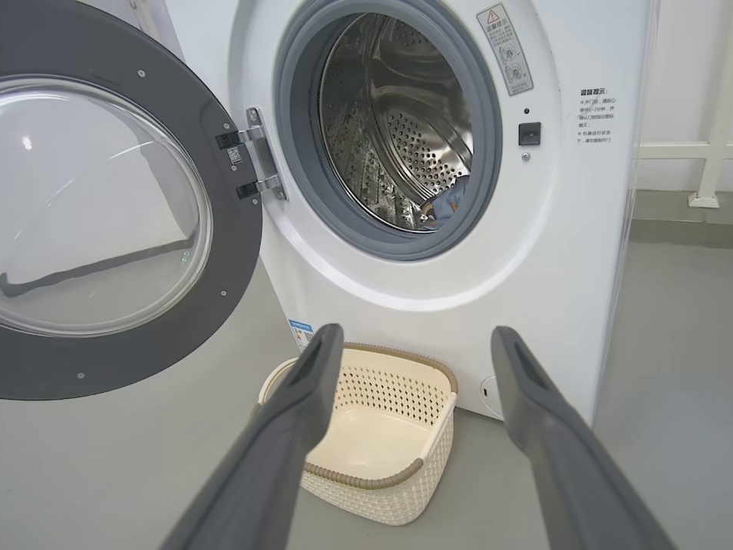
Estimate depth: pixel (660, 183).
Pixel (660, 183) appears at a camera distance of 86.8 centimetres.
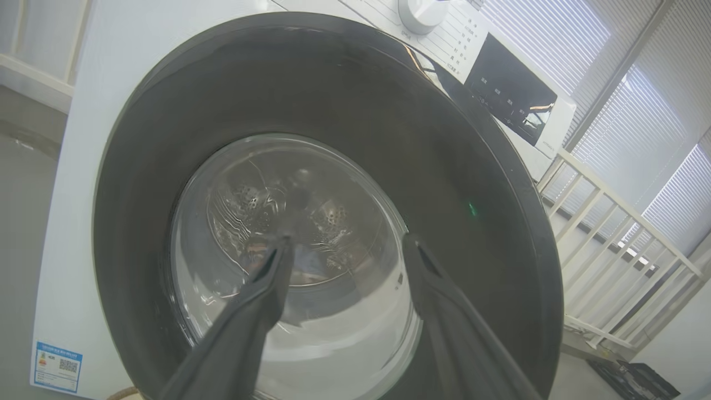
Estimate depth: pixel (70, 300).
Pixel (70, 300) appears at a camera distance of 32.5 centimetres.
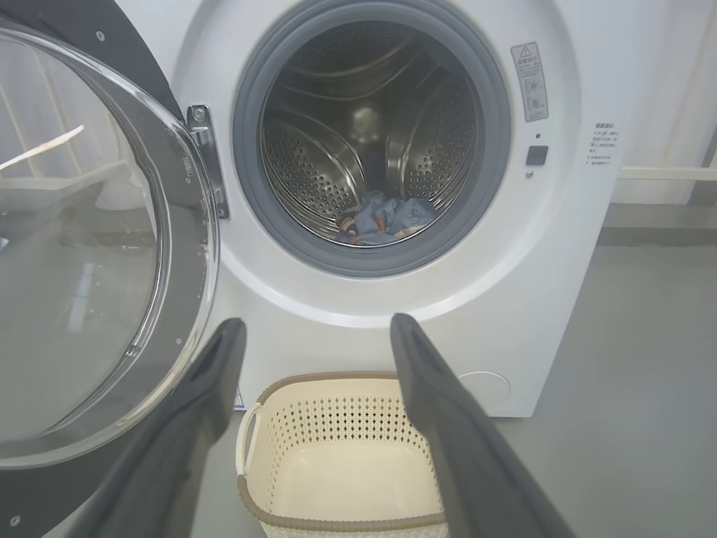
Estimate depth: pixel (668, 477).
Pixel (668, 477) appears at a camera distance of 53.5 centimetres.
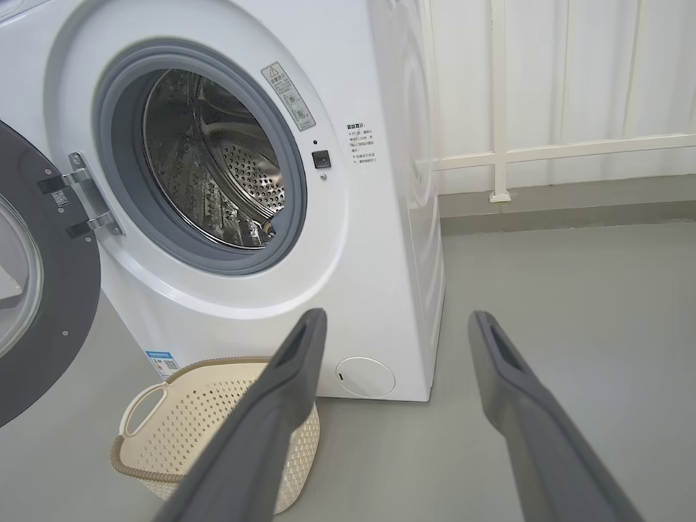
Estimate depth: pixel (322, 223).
Pixel (322, 223) appears at a camera distance of 49.3 centimetres.
